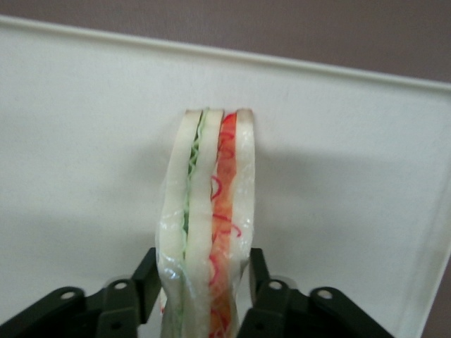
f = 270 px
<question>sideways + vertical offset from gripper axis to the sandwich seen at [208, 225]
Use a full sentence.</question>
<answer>The horizontal and vertical correction to target the sandwich seen at [208, 225] is 0.2 cm right and 2.9 cm up.</answer>
